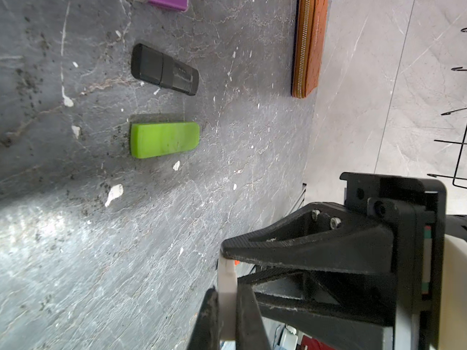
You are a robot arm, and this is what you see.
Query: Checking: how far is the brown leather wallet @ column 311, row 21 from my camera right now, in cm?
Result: 35.3 cm
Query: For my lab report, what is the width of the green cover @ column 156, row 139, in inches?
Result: 0.7 in
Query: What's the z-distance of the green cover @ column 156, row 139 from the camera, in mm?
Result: 142 mm
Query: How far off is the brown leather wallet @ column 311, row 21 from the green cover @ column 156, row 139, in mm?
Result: 322 mm
